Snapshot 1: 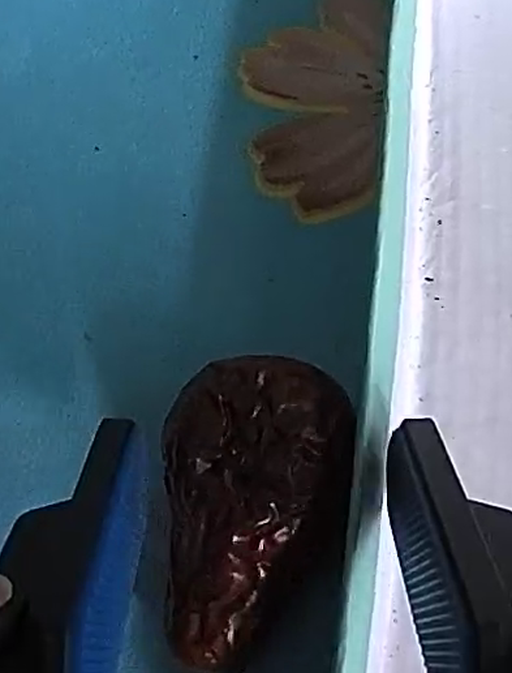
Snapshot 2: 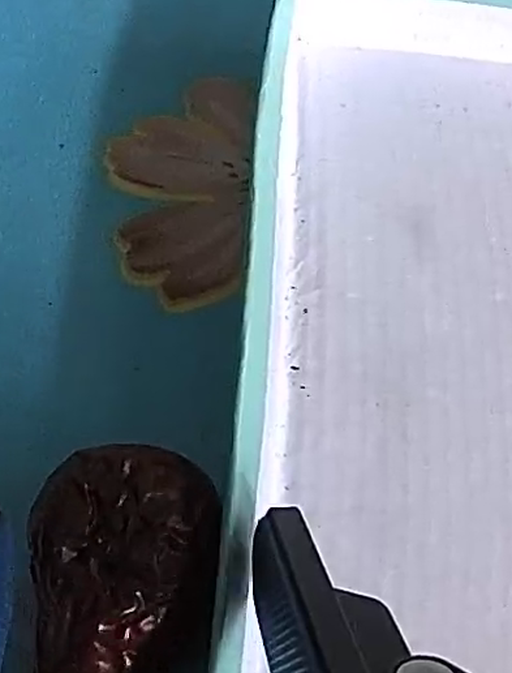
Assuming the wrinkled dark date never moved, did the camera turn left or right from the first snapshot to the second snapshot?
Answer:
right
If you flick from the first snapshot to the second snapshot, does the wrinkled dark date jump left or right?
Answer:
left
